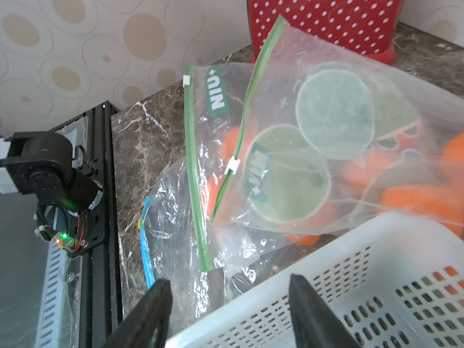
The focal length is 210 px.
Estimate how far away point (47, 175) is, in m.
0.312
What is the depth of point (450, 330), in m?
0.182
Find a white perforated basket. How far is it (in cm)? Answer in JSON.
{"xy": [415, 295], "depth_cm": 20.3}
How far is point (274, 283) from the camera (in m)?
0.178
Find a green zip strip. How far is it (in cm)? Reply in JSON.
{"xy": [189, 111], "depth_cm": 28.5}
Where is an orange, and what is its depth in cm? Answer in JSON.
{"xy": [422, 200], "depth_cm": 22.6}
